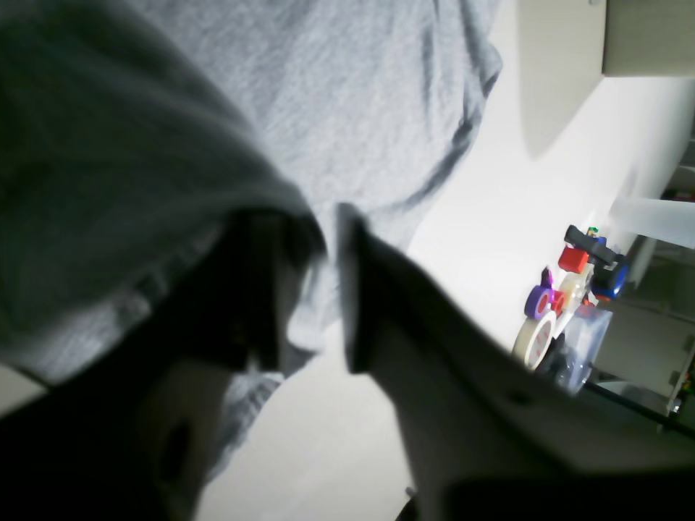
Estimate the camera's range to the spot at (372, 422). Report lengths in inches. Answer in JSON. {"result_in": 15}
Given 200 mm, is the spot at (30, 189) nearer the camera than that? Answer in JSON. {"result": true}
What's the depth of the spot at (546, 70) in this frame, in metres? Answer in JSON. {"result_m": 0.45}
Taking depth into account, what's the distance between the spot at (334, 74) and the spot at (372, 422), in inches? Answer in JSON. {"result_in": 12}
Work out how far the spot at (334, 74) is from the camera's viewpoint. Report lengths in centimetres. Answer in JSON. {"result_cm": 23}
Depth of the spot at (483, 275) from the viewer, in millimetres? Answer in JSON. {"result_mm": 490}
